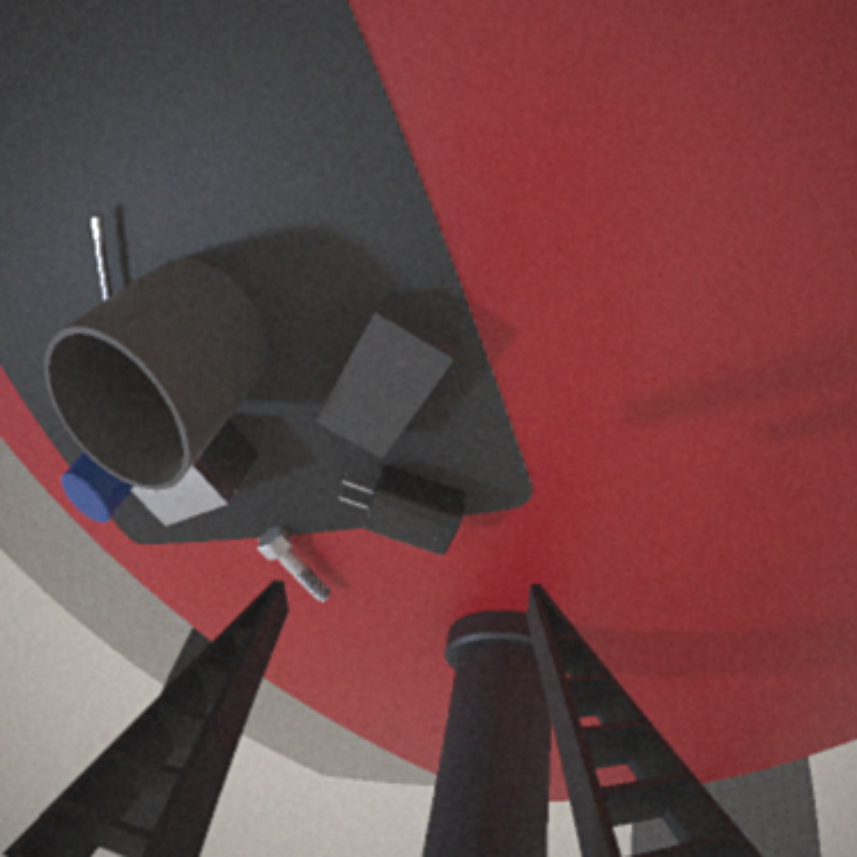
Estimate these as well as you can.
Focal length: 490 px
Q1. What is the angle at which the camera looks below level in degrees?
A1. About 51 degrees.

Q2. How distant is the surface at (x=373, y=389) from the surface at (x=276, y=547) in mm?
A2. About 150 millimeters.

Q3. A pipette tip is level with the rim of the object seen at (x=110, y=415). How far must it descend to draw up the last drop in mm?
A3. About 67 millimeters.

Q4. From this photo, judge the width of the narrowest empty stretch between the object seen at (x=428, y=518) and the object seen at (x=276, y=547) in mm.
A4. About 70 millimeters.

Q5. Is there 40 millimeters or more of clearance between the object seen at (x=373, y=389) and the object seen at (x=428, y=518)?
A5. Nope.

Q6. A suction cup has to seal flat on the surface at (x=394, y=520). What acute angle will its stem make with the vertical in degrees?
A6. About 1 degree.

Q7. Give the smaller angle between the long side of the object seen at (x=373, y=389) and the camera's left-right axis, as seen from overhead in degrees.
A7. About 60 degrees.

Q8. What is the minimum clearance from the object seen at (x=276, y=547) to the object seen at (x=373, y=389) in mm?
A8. About 114 millimeters.

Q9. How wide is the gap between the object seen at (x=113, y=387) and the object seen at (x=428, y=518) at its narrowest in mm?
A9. About 63 millimeters.

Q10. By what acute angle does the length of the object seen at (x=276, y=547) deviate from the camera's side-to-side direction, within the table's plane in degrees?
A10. About 63 degrees.

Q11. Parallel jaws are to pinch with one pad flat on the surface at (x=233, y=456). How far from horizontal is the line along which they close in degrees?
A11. About 0 degrees.

